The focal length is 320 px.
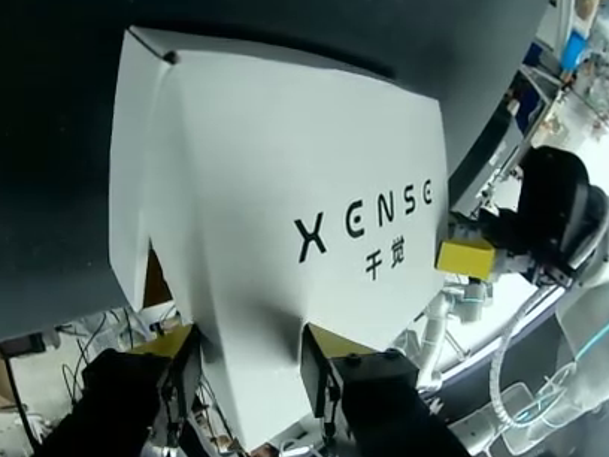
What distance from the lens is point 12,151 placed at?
0.261 ft

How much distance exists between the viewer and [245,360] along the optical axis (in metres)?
0.107

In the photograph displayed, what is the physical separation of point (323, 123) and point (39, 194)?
127mm

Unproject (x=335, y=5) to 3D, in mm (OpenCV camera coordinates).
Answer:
(21, -117, 136)

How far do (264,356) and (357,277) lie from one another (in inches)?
2.26

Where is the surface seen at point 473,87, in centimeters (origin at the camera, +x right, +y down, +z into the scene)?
(24.2, -18.7, 35.8)

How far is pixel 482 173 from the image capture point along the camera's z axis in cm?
104.7

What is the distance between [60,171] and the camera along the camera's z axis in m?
0.103

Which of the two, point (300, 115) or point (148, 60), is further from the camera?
point (300, 115)

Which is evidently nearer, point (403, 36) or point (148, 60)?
point (148, 60)

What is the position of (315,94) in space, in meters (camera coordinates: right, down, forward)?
(0.005, -0.049, 0.110)

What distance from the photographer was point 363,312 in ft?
0.512

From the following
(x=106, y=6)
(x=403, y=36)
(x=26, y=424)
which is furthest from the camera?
(x=26, y=424)

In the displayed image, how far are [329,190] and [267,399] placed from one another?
9.0 cm

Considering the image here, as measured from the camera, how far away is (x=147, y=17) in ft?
0.278

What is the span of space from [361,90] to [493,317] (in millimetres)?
5015

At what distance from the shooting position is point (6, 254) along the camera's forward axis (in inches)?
4.10

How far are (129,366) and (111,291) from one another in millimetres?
142

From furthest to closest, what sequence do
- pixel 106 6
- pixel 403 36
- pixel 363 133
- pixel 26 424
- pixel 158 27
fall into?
pixel 26 424 → pixel 403 36 → pixel 363 133 → pixel 158 27 → pixel 106 6

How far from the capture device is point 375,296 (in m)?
0.162

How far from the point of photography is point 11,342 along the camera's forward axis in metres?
0.626

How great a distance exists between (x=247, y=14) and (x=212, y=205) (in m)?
0.089
